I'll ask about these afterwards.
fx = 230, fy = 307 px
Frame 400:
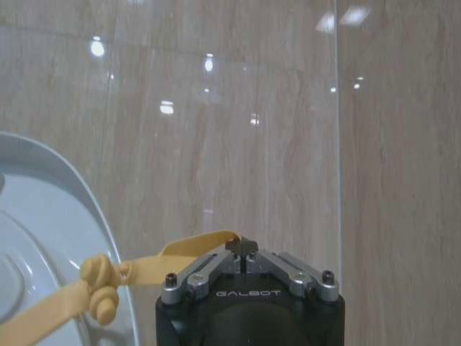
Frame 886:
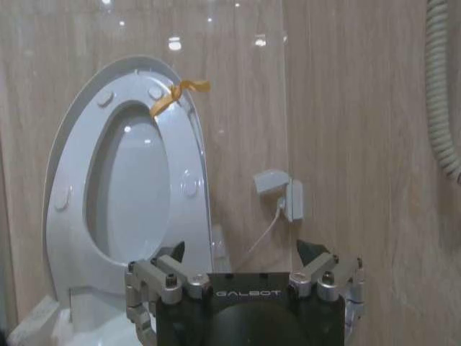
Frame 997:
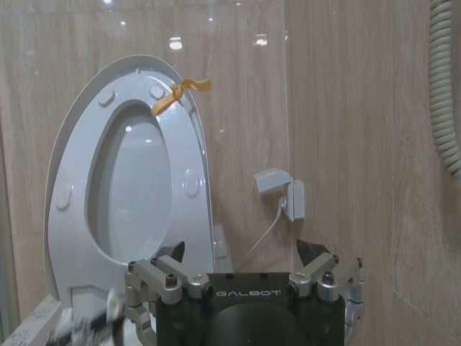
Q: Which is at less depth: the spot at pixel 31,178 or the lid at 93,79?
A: The lid at 93,79.
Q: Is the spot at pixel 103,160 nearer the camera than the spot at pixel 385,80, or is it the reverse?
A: The spot at pixel 385,80.
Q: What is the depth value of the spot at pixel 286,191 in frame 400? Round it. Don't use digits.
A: Sixty-six centimetres.
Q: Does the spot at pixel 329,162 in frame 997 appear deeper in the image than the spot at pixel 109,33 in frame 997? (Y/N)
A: N.
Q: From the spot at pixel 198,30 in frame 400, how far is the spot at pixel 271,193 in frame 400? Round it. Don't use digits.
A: Forty-two centimetres.
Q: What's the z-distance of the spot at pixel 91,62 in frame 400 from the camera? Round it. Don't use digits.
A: Sixty-four centimetres.
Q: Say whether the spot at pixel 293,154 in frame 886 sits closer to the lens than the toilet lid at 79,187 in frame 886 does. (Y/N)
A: N.
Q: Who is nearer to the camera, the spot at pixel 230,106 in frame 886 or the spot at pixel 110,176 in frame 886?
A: The spot at pixel 110,176 in frame 886.
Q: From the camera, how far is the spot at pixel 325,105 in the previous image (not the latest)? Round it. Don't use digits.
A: Fifty-nine centimetres.
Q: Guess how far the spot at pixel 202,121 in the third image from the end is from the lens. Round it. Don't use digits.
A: Sixty-five centimetres.
